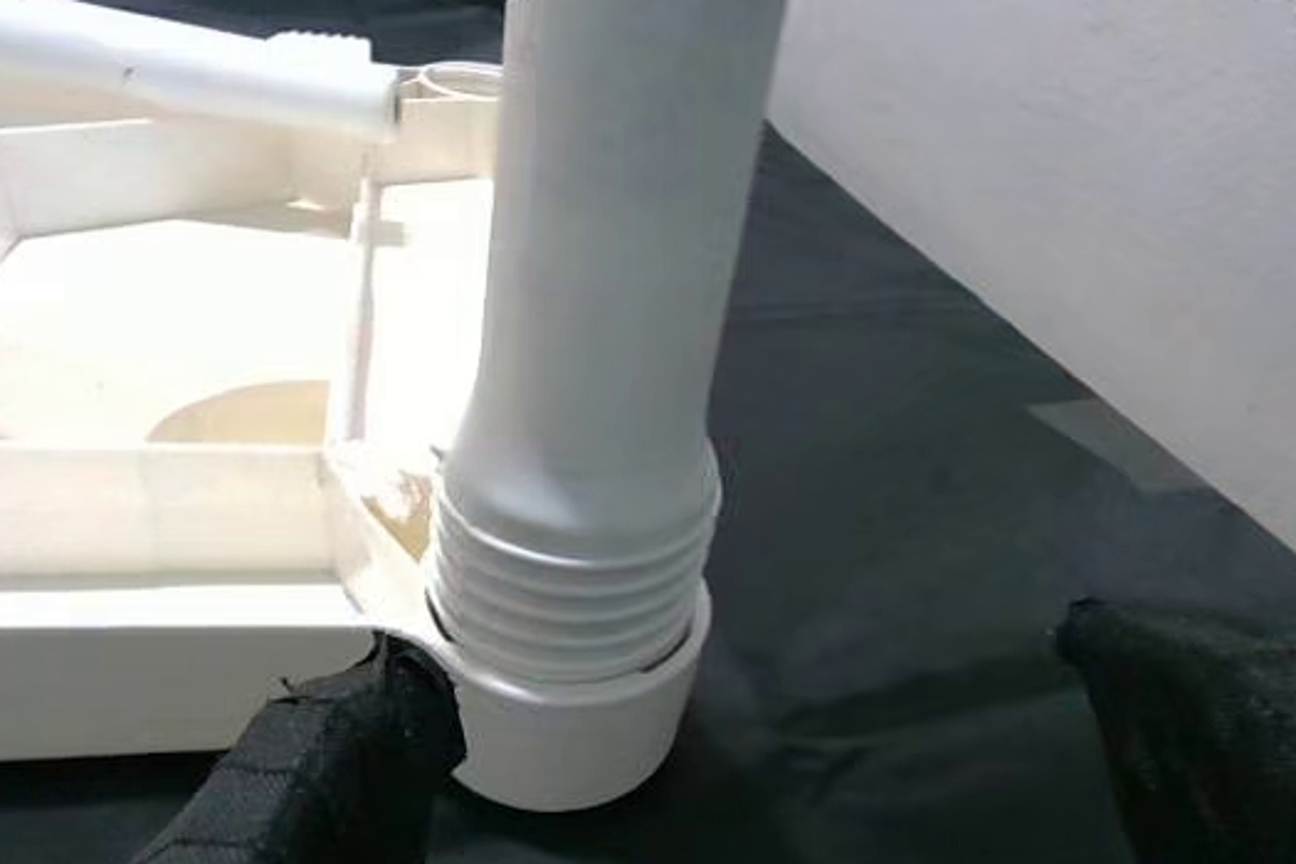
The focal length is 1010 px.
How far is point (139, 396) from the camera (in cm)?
19.7
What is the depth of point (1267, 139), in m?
0.43
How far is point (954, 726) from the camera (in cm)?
21.4
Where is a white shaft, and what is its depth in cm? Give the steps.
Location: (238, 85)
Edges: (145, 99), (158, 21)
Apparent size = √((158 − 145)² + (99 − 21)²) = 79 px
True size ≈ 2.3 cm
Depth = focal length × true size ÷ apparent size = 1010 × 2.3 ÷ 79 = 29.4 cm
